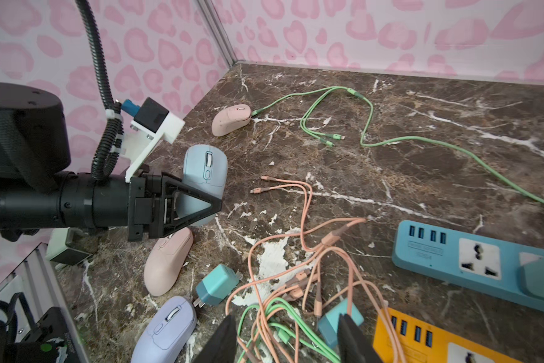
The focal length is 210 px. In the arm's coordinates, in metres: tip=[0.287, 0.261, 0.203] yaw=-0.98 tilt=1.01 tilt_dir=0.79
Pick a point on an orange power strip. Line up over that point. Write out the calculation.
Orange power strip: pixel (423, 348)
Where the gripper would land: (334, 307)
Error right in the image ≈ 0.084 m
Error up in the image ≈ -0.032 m
Image right, in the arm's axes = (cos(yaw), sin(yaw)) = (cos(-0.98), sin(-0.98)) = (0.557, -0.830)
Image up, in the arm's axes = (-sin(yaw), cos(yaw)) = (0.830, 0.557)
Move = error right × image right + error up × image up = 0.084 × (0.557, -0.830) + (-0.032) × (0.830, 0.557) = (0.020, -0.088) m
New position = tip + move = (0.287, 0.261) + (0.020, -0.088) = (0.307, 0.173) m
Length of the move = √(0.020² + (-0.088)²) = 0.090 m
Lined up already (within 0.02 m)? 0.090 ≥ 0.02, so no
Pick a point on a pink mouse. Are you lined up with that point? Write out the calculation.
Pink mouse: pixel (169, 262)
Where the gripper would land: (334, 307)
Error right in the image ≈ -0.256 m
Error up in the image ≈ 0.058 m
Image right, in the arm's axes = (cos(yaw), sin(yaw)) = (cos(-0.98), sin(-0.98)) = (0.557, -0.830)
Image up, in the arm's axes = (-sin(yaw), cos(yaw)) = (0.830, 0.557)
Move = error right × image right + error up × image up = -0.256 × (0.557, -0.830) + 0.058 × (0.830, 0.557) = (-0.094, 0.245) m
New position = tip + move = (0.287, 0.261) + (-0.094, 0.245) = (0.193, 0.506) m
Length of the move = √((-0.094)² + 0.245²) = 0.262 m
Lined up (within 0.02 m)? 0.262 ≥ 0.02, so no
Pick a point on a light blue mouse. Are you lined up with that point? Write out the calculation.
Light blue mouse: pixel (204, 167)
Where the gripper would land: (334, 307)
Error right in the image ≈ -0.129 m
Error up in the image ≈ 0.141 m
Image right, in the arm's axes = (cos(yaw), sin(yaw)) = (cos(-0.98), sin(-0.98)) = (0.557, -0.830)
Image up, in the arm's axes = (-sin(yaw), cos(yaw)) = (0.830, 0.557)
Move = error right × image right + error up × image up = -0.129 × (0.557, -0.830) + 0.141 × (0.830, 0.557) = (0.045, 0.186) m
New position = tip + move = (0.287, 0.261) + (0.045, 0.186) = (0.332, 0.447) m
Length of the move = √(0.045² + 0.186²) = 0.191 m
Lined up (within 0.02 m)? 0.191 ≥ 0.02, so no
